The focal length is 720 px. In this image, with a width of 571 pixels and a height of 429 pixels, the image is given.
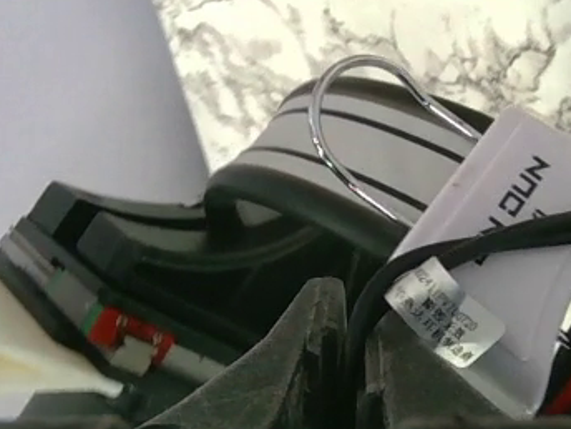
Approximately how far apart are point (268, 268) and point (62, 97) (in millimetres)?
474

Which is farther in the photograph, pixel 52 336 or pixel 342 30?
pixel 342 30

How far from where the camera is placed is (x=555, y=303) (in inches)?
5.14

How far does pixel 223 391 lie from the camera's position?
91 mm

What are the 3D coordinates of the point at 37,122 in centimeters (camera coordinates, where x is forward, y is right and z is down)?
(61.8, -20.0, -7.6)

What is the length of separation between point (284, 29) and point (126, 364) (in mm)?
294

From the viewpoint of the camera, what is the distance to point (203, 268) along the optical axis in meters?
0.18

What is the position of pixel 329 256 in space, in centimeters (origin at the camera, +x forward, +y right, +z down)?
(21.2, 1.3, 1.2)

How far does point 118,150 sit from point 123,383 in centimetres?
52.0

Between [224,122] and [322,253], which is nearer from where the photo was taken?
[322,253]

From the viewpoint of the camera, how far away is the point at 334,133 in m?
0.19

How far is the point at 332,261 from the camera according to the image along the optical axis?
8.37 inches

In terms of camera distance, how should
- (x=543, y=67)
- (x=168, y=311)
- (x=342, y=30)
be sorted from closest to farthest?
(x=168, y=311)
(x=543, y=67)
(x=342, y=30)

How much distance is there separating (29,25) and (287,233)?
18.16 inches

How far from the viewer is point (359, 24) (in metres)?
0.35

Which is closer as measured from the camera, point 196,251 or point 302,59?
point 196,251

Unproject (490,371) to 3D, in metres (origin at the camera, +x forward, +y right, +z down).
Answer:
(0.131, 0.038, 0.029)

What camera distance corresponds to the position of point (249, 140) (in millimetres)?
539

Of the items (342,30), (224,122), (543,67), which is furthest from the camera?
(224,122)

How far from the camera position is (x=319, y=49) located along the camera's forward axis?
1.288ft

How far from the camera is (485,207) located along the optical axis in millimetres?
140

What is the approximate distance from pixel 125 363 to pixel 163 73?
20.73 inches

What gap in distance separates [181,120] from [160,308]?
52.4 cm
